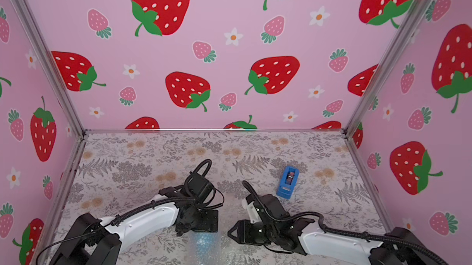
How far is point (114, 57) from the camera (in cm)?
101.0
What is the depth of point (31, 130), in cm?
91.9
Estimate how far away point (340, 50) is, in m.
0.995
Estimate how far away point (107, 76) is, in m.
1.069
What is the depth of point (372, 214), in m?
0.992
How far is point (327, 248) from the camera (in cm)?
57.8
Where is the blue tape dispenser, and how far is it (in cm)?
(288, 182), 102.8 cm
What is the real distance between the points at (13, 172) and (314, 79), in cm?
107.9
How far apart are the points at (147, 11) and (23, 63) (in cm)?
43.2
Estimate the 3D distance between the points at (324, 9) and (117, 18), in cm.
66.1
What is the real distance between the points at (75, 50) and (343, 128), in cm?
114.9
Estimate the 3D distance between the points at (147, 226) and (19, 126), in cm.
59.4
